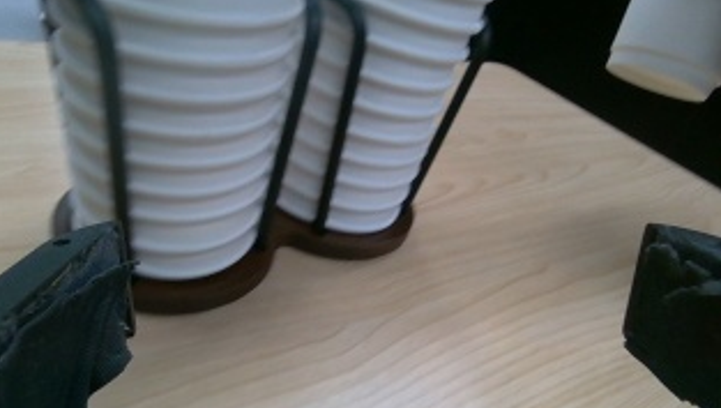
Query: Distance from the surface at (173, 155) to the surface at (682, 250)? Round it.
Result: 0.15 metres
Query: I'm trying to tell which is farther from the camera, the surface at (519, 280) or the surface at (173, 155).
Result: The surface at (519, 280)
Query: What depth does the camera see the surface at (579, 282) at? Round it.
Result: 0.32 metres
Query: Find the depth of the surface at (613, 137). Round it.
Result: 0.59 metres
